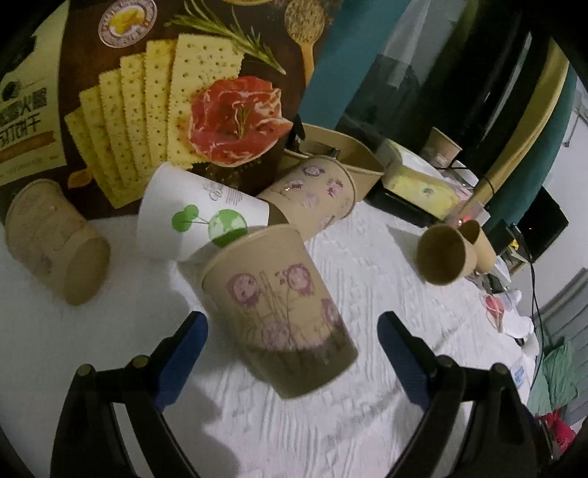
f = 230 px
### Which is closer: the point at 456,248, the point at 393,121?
The closer one is the point at 456,248.

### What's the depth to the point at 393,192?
10.9 inches.

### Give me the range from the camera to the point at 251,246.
I'd say 4.4 inches.

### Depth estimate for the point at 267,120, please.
6.2 inches, roughly.

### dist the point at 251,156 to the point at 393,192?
Roughly 7.8 inches in a straight line.

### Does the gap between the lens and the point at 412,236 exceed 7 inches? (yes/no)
yes

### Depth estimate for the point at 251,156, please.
I'd estimate 7.1 inches.

